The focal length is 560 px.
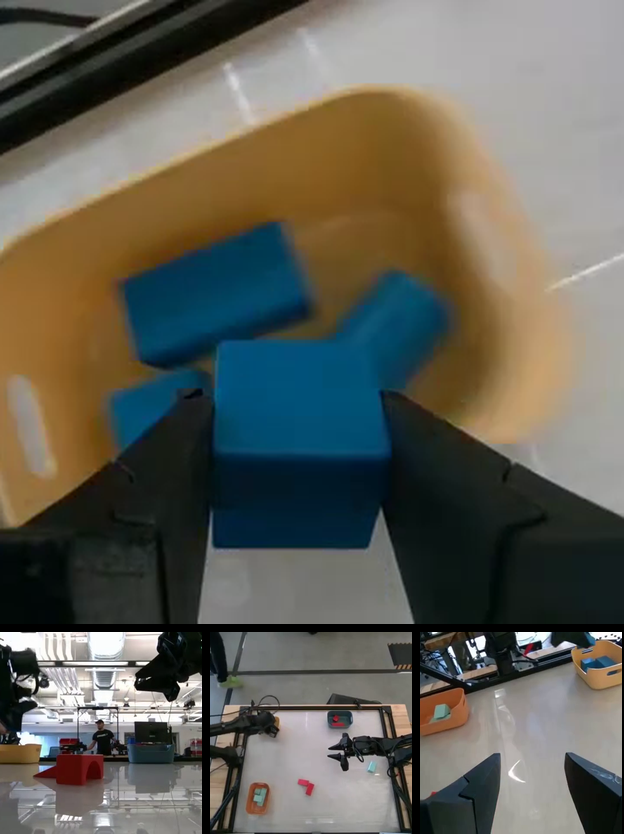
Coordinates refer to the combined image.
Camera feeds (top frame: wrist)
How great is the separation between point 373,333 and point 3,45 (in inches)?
9.05

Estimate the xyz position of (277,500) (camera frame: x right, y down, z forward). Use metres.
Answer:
(-0.006, 0.035, 0.103)

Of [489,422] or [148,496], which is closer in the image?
[148,496]

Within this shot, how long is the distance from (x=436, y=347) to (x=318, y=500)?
0.328 ft

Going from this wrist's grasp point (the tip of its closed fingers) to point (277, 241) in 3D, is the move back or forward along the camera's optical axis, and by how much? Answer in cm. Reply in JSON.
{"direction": "forward", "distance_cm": 8.9}

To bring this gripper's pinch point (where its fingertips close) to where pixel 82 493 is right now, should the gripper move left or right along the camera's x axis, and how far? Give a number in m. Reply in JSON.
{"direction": "left", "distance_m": 0.024}

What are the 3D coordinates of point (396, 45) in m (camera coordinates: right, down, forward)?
(0.035, -0.112, 0.243)

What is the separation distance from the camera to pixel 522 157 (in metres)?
0.228

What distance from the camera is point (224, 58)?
0.818 feet

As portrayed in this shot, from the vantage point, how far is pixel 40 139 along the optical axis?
25.0 cm

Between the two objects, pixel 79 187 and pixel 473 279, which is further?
pixel 79 187

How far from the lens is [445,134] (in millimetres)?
169

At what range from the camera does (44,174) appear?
0.246 metres

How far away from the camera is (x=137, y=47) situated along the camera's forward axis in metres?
0.241

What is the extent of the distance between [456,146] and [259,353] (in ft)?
0.308

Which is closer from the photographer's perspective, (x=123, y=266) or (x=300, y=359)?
(x=300, y=359)

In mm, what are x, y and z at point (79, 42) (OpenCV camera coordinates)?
(-108, -125, 248)

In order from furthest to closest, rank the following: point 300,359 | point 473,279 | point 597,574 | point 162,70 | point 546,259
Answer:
point 162,70 > point 546,259 > point 473,279 > point 300,359 > point 597,574

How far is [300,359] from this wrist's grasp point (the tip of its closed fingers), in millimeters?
11

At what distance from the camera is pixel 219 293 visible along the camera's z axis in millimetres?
197

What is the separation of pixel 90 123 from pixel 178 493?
0.751ft

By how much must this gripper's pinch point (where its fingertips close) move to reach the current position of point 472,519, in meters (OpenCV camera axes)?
(0.022, 0.005, -0.040)

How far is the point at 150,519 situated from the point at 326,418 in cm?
4.8

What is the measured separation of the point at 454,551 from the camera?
0.241 ft

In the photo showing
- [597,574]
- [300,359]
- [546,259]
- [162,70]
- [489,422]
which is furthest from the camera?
[162,70]

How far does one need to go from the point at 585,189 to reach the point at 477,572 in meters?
0.191

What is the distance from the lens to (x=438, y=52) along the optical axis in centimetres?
24.0
